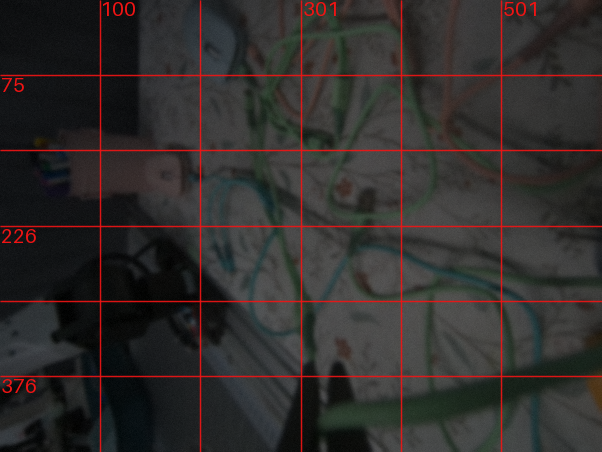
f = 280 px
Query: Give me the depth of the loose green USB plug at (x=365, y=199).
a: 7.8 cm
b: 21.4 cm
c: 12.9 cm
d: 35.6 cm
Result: b
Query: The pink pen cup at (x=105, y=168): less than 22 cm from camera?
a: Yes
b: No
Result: b
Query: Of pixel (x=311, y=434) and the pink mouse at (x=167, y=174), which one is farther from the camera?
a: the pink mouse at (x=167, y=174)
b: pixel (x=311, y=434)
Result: a
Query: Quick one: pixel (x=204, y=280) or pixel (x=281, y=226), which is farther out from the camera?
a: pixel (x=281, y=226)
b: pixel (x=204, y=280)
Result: b
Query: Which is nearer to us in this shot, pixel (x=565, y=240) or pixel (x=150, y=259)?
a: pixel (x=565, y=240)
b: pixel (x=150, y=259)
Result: a
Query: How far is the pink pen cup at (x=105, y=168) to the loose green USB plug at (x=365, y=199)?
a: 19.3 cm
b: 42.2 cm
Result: b
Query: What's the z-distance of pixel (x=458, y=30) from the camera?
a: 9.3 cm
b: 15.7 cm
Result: b
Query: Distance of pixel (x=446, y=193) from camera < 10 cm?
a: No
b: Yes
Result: a
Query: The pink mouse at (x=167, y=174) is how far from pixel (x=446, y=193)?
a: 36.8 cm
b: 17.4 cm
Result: a
